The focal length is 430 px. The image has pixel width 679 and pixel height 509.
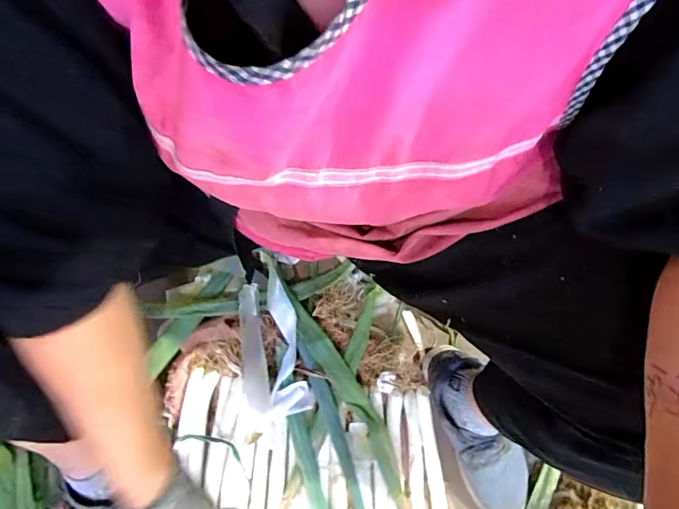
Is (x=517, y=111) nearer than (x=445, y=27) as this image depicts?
No

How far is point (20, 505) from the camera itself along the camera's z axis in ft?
1.941

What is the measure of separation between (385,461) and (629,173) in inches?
20.59

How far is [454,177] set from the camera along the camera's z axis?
0.265 metres

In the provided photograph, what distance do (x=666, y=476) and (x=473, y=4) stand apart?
0.733ft

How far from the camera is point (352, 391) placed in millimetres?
620

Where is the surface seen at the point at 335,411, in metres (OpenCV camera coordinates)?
(-0.006, 0.224, 0.610)

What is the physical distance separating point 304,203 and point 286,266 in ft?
1.425

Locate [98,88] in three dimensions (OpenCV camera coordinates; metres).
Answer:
(-0.131, -0.090, 0.231)

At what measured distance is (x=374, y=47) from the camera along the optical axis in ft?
0.652

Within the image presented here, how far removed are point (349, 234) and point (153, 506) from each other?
23.8 centimetres

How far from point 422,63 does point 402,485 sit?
1.904ft

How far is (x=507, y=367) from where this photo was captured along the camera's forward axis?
0.351 meters

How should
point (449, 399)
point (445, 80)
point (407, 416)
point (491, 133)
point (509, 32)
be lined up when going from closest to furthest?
point (509, 32) → point (445, 80) → point (491, 133) → point (449, 399) → point (407, 416)

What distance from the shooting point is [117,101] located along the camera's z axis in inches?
9.65

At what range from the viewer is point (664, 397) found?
21.1 cm

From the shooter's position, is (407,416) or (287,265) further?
(287,265)

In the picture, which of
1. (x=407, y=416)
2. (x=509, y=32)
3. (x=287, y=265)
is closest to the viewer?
(x=509, y=32)

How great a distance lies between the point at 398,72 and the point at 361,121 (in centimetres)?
3.3

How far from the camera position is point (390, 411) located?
64.2 centimetres

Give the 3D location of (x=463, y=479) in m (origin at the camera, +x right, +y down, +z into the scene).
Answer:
(0.180, 0.328, 0.627)

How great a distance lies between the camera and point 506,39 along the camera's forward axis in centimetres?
19.1

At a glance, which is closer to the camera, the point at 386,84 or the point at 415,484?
the point at 386,84
